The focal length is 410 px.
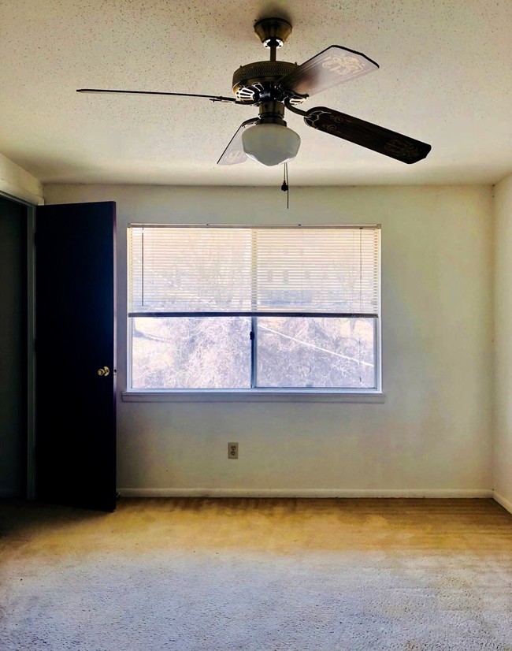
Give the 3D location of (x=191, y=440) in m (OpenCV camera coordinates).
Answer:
(-0.50, 0.88, 3.15)

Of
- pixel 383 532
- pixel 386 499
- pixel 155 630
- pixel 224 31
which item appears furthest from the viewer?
pixel 386 499

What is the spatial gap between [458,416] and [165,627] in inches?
96.4

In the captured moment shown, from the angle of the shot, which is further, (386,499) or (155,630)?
(386,499)

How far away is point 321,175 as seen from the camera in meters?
2.89

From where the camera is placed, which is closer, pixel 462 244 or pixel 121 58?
pixel 121 58

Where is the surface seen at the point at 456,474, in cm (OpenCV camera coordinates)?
(153, 114, 313)

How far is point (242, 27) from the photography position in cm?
138

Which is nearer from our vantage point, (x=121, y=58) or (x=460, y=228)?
(x=121, y=58)

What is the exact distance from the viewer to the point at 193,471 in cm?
314

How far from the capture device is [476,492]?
10.2ft

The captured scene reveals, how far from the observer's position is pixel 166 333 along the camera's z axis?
3.19m

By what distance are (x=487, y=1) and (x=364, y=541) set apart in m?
2.63

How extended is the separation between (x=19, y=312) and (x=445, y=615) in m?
3.24

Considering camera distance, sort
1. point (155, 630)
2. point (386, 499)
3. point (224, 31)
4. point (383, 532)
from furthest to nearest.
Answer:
point (386, 499)
point (383, 532)
point (155, 630)
point (224, 31)

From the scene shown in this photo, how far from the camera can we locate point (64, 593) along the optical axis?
2020 millimetres

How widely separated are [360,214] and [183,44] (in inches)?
78.1

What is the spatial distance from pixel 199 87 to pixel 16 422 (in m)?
2.73

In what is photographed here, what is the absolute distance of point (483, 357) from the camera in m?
3.14

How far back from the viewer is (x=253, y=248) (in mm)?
3152

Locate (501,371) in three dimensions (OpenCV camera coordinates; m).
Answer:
(1.82, 0.34, 3.04)

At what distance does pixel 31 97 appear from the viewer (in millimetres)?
1832

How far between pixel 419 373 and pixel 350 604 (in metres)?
1.73
